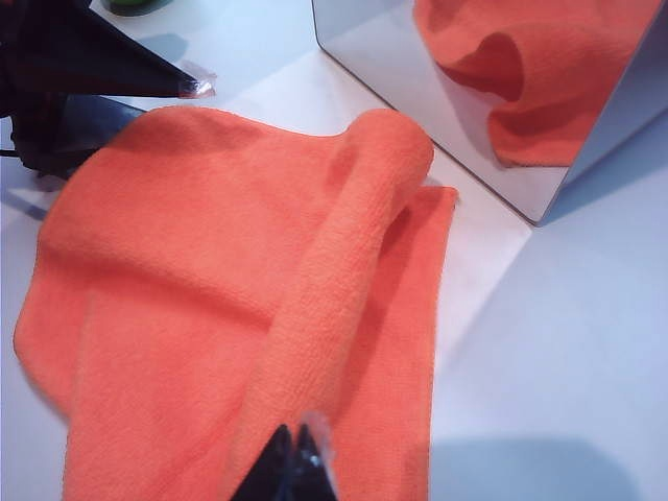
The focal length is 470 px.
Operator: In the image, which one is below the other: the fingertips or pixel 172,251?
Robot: the fingertips
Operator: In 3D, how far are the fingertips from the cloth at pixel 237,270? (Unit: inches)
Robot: 6.3
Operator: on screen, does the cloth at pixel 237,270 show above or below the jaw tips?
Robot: above
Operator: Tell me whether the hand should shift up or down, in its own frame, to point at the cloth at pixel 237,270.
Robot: down
